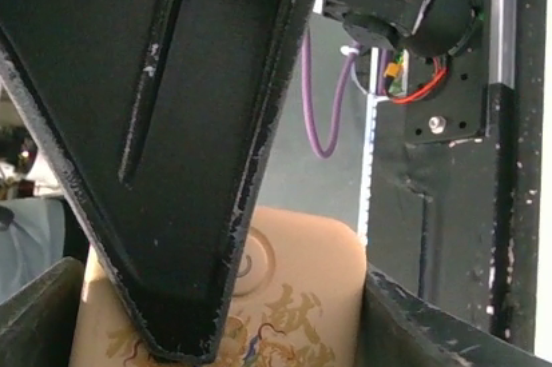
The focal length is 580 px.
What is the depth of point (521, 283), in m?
0.409
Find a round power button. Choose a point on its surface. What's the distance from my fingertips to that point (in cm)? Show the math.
Where the fingertips would meet: pixel (213, 263), depth ≈ 14.9 cm
Round power button: pixel (255, 275), depth ≈ 11.2 cm
Forward = object depth - fingertip depth = 11.2 - 14.9 = -3.7 cm
Right of the fingertips ≈ 0.8 cm
Down from the fingertips ≈ -0.2 cm
Total distance = sqrt(forward^2 + right^2 + down^2) = sqrt((-3.7)^2 + 0.8^2 + (-0.2)^2) = 3.8 cm
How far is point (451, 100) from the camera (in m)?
0.465
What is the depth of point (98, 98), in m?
0.097
